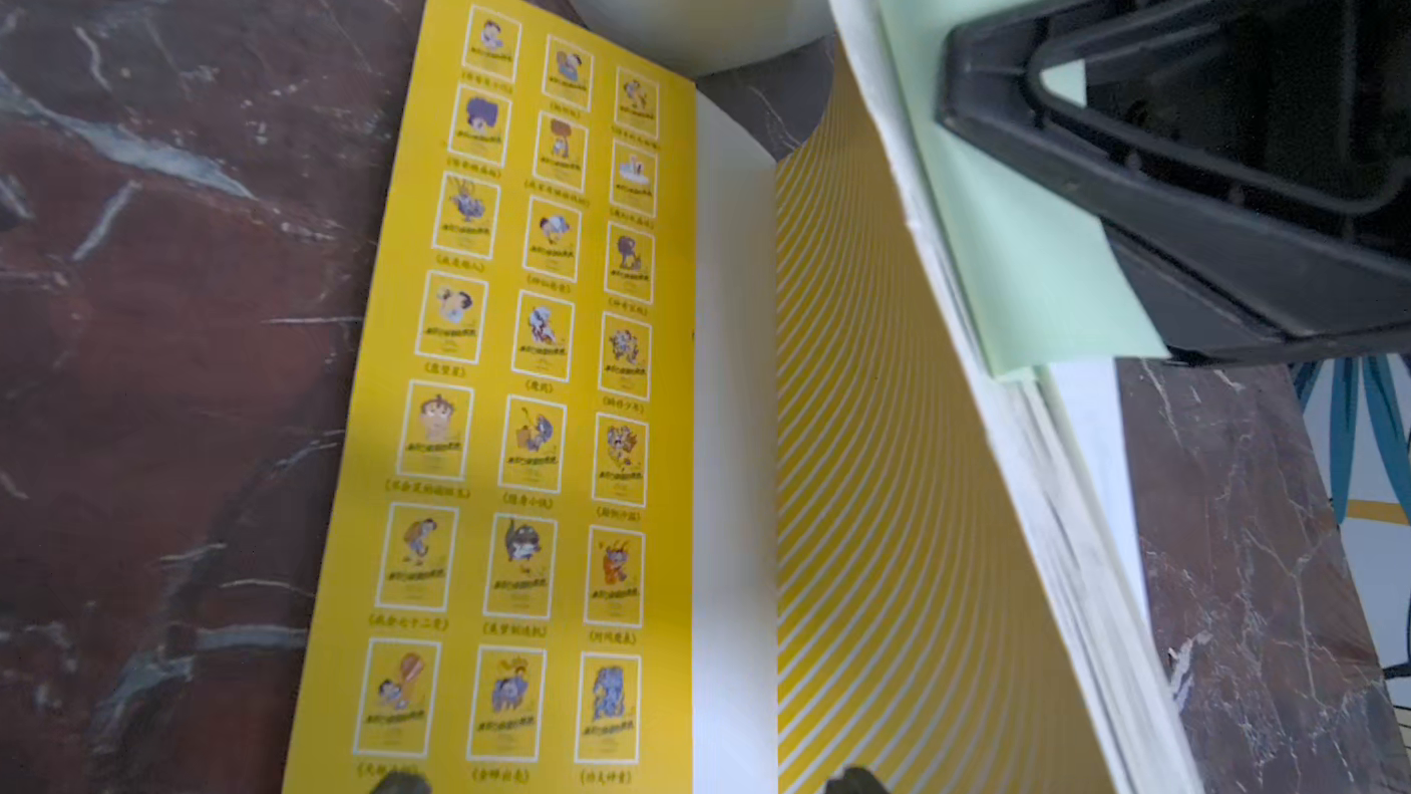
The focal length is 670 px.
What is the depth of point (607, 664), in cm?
16.4
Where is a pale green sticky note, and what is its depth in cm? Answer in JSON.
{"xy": [1050, 298], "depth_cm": 10.6}
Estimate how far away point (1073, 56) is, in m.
0.112
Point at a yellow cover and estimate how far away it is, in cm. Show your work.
Position in the image: (501, 620)
Edges: (352, 400), (691, 458)
Size in pixels = √((691 - 352)² + (458 - 400)²) = 344 px
True size ≈ 8.9 cm
Depth = focal length × true size / size in pixels = 670 × 8.9 / 344 = 17.3 cm
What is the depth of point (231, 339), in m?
0.157
